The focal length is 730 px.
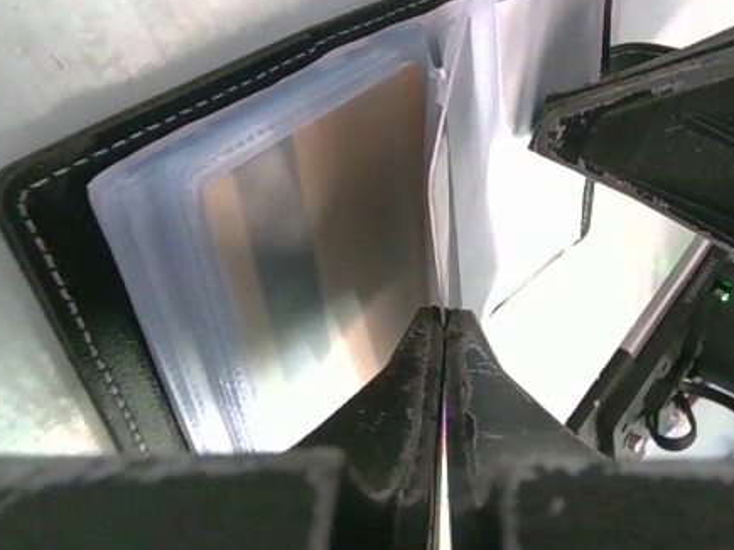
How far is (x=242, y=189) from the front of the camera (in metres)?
0.118

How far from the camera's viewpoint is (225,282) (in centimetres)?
12.3

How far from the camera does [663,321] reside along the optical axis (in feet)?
1.149

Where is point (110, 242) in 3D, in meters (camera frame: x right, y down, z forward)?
(-0.037, -0.005, 0.110)

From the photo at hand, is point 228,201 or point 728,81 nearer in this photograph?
point 228,201

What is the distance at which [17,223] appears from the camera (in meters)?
0.103

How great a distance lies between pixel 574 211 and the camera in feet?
0.737

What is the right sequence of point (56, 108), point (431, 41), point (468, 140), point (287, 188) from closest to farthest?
point (56, 108)
point (287, 188)
point (431, 41)
point (468, 140)

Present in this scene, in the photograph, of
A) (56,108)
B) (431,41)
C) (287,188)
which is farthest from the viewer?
(431,41)

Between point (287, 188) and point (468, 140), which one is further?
point (468, 140)

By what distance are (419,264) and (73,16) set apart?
0.090 metres

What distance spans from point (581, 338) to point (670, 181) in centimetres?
12.5

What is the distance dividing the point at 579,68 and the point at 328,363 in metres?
0.107

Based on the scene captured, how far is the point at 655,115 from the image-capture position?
168mm

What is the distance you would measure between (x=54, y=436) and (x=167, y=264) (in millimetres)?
37

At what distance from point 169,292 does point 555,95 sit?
11.5 cm

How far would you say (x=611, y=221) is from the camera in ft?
0.871

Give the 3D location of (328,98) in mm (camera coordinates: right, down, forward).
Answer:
(-6, -30, 124)

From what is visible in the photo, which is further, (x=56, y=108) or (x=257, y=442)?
(x=257, y=442)

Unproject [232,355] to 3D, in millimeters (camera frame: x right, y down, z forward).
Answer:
(-23, 14, 131)

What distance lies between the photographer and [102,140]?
0.107 m

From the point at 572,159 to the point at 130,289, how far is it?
4.47 inches

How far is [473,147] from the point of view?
17.0 cm
